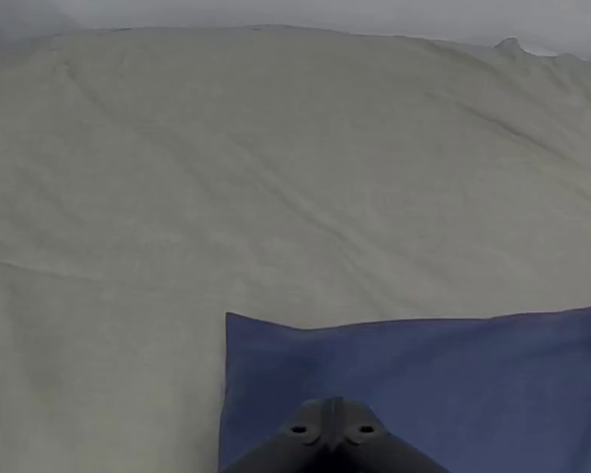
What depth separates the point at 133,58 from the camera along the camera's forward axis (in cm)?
68.3

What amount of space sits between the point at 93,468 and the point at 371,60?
686mm

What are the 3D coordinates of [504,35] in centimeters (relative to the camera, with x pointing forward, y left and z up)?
(92.3, -52.0, 50.2)

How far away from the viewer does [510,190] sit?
0.386 metres

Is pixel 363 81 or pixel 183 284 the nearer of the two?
pixel 183 284

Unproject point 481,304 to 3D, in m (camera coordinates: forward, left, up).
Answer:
(0.280, -0.128, -0.049)

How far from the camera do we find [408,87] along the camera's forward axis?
1.924ft

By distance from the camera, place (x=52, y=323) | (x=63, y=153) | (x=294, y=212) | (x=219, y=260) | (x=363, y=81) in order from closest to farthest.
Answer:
(x=52, y=323), (x=219, y=260), (x=294, y=212), (x=63, y=153), (x=363, y=81)

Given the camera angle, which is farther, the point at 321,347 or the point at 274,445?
the point at 321,347

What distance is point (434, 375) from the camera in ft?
0.781

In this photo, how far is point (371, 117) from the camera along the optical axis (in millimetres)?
493

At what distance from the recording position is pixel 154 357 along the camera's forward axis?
249 mm

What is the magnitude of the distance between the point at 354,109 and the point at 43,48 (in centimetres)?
72.6

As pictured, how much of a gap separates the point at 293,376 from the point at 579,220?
307 mm

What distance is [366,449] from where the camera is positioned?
0.086m

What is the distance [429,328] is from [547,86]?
2.034 ft

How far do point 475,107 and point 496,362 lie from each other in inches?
15.87

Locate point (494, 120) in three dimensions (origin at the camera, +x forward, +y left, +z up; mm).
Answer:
(506, -255, 149)

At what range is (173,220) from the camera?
1.127 ft

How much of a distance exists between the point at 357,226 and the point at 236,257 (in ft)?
0.324

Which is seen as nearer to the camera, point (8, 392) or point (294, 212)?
point (8, 392)

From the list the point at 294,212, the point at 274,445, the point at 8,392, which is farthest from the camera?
the point at 294,212

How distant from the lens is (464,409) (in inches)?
8.73
